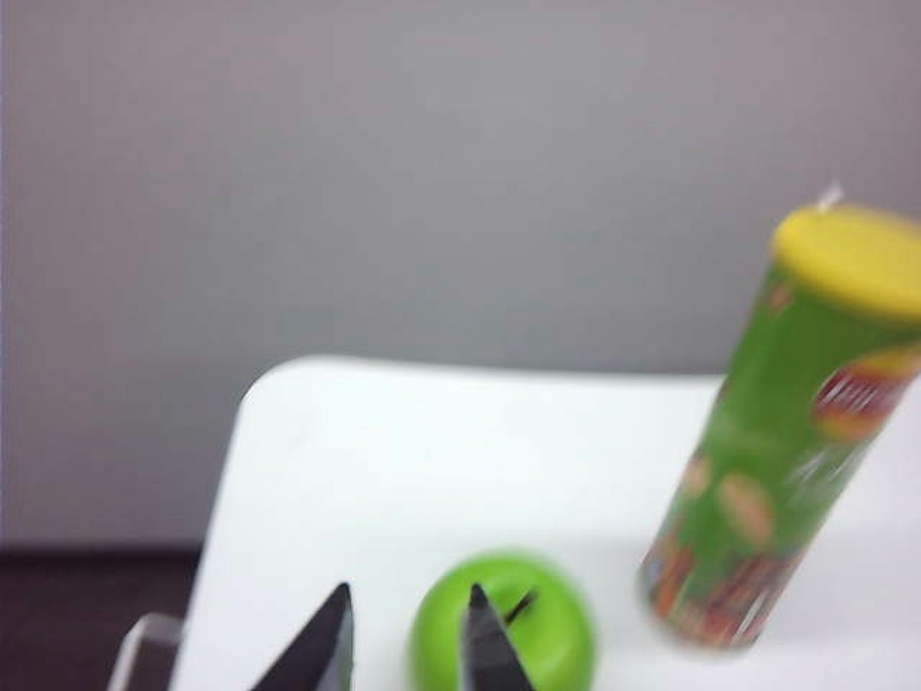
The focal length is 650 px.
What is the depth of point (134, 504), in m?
1.01
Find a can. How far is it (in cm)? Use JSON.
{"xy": [770, 461], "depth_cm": 26.5}
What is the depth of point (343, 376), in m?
0.48
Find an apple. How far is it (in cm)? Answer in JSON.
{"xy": [540, 639], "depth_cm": 25.1}
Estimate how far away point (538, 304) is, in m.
0.86
